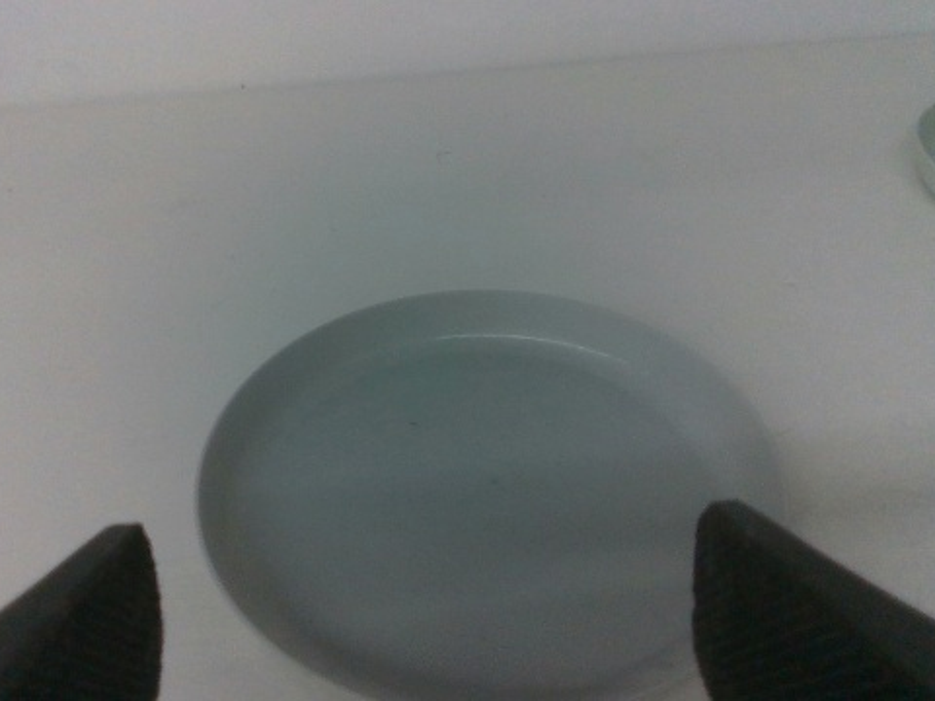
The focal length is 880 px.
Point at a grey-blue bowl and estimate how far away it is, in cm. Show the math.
Position in the image: (464, 468)
Edge pixels: (199, 495), (780, 495)
Span in pixels = 780 − 199 = 581 px
Real span ≈ 19.3 cm
Depth = focal length × real span ÷ span in pixels = 880 × 19.3 ÷ 581 = 29.2 cm
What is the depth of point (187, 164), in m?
0.518
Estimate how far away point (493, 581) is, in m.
0.273
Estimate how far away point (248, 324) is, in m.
0.391
